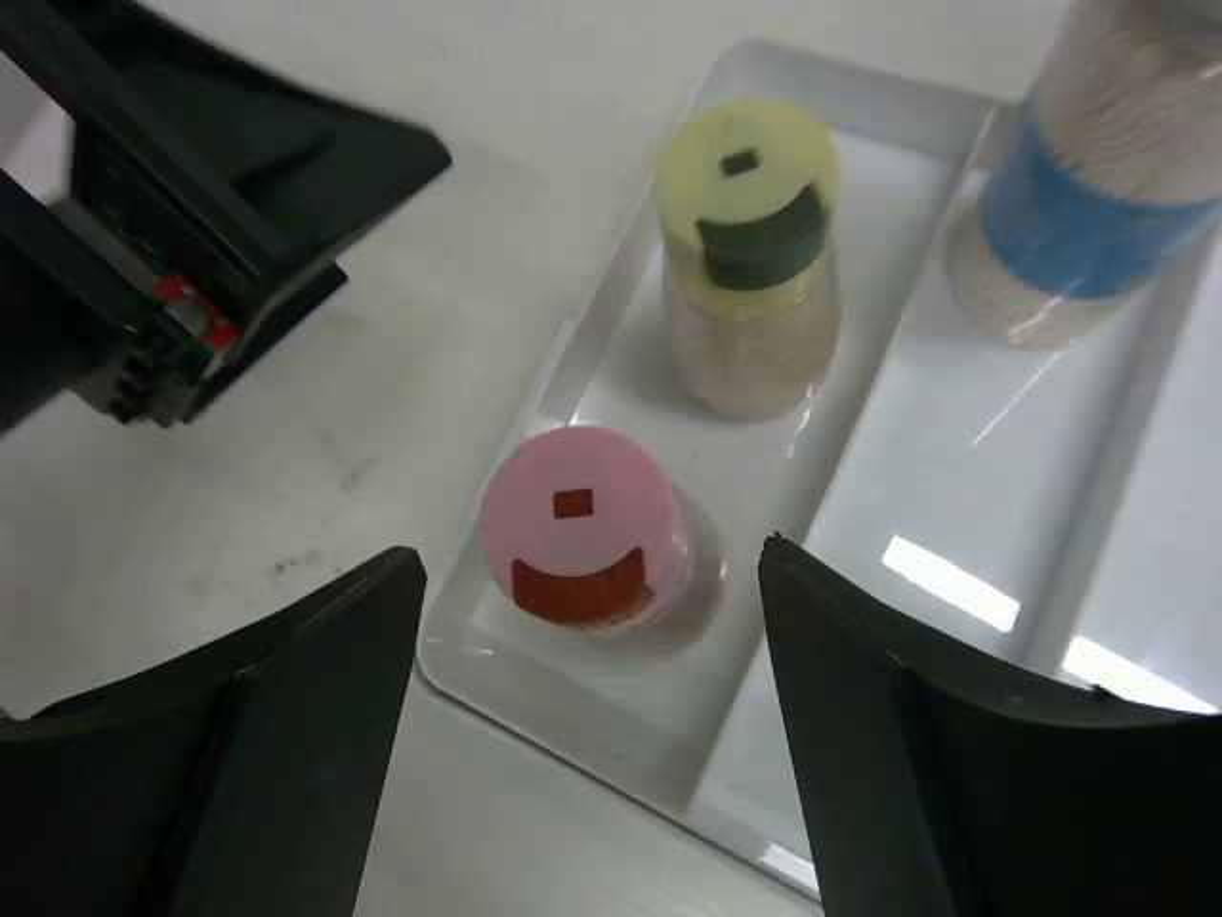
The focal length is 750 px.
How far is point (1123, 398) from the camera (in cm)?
25.9
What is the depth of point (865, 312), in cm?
28.3
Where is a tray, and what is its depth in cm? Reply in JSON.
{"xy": [930, 472], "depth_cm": 26.5}
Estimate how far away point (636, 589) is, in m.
0.168
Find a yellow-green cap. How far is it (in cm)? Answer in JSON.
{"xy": [749, 172], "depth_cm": 18.7}
